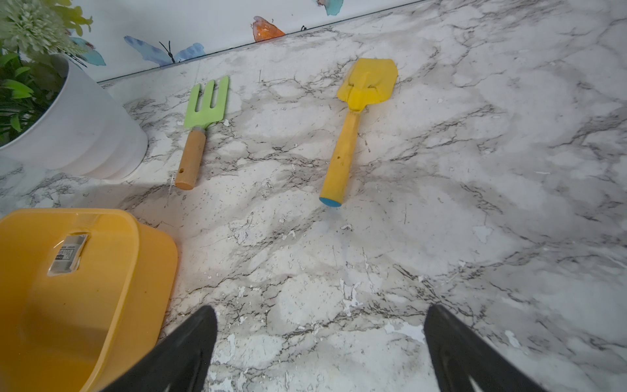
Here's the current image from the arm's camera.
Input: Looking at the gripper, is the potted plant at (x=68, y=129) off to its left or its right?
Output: Left
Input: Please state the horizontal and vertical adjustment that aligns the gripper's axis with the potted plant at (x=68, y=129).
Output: 283mm to the left, then 38mm up
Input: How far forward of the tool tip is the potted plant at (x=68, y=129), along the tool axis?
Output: 189mm
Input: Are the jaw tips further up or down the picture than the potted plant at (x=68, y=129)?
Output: Down
